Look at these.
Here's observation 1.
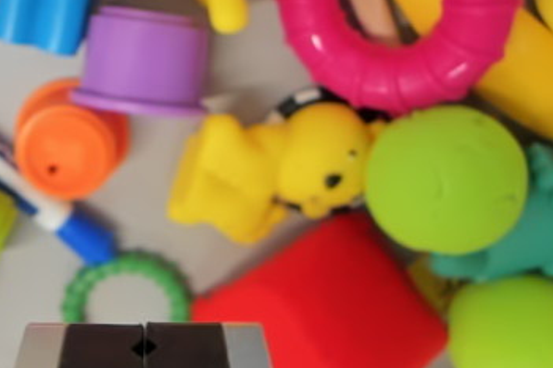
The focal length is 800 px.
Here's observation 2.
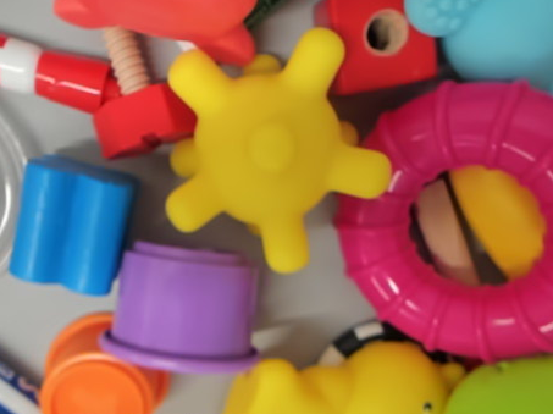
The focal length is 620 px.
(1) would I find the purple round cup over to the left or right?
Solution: Left
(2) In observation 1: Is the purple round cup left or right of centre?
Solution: Left
